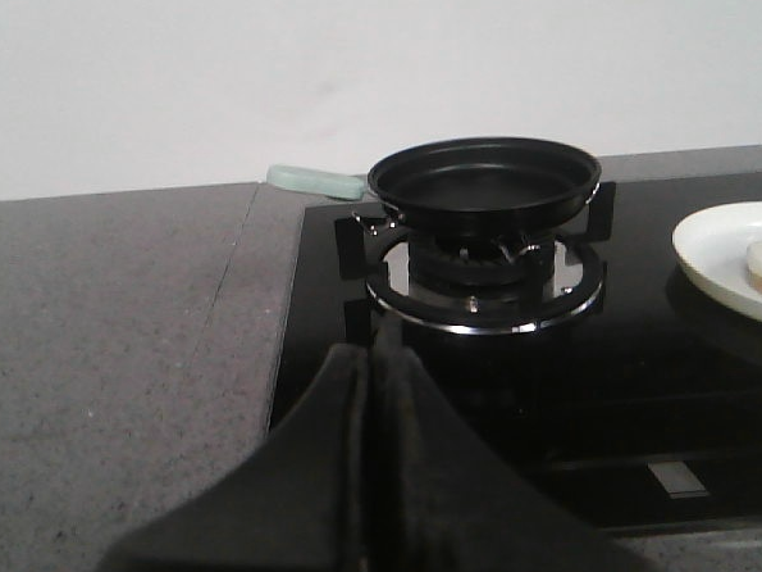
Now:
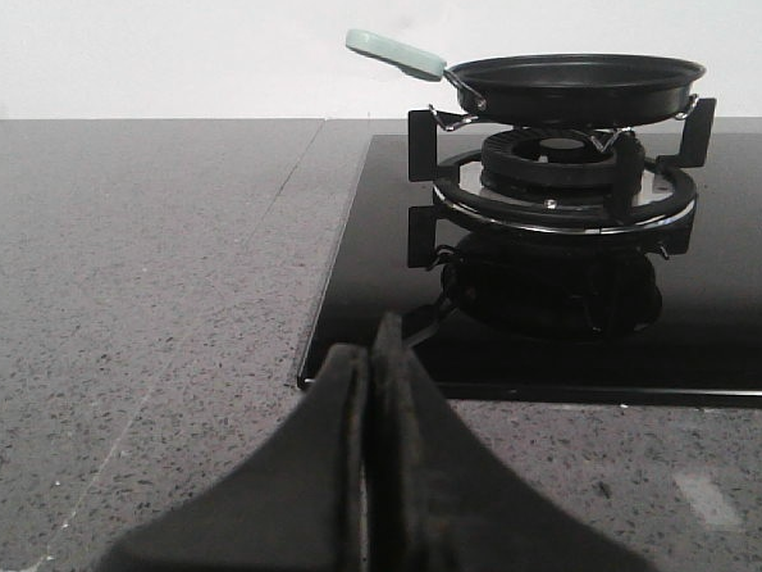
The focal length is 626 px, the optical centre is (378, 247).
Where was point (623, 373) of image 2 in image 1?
hidden
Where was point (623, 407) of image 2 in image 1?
hidden
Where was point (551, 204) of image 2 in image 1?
[473, 303]
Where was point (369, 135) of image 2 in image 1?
[302, 206]
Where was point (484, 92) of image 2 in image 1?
[402, 208]
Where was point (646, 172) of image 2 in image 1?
[558, 244]
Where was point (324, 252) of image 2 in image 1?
[265, 373]
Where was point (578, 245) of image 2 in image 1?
[498, 343]
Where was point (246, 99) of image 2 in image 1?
[177, 169]
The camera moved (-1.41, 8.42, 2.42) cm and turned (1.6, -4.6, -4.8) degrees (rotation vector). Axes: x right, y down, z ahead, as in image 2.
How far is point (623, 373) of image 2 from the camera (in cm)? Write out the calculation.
Match in image 1: hidden, so can't triangulate
Estimated depth ≈ 25.5 cm
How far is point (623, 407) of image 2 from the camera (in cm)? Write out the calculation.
Match in image 1: hidden, so can't triangulate
Estimated depth ≈ 23.8 cm
